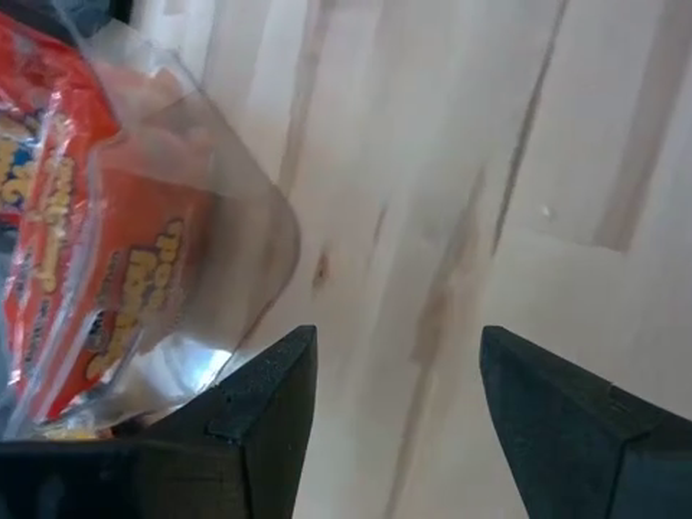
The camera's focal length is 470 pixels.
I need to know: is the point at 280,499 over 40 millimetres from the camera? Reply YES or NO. YES
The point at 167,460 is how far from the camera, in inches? 1.6 inches
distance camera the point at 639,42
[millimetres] 152 millimetres
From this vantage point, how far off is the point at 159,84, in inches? 11.6 inches
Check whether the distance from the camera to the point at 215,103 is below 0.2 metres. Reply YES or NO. NO
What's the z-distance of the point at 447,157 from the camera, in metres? 0.193 metres
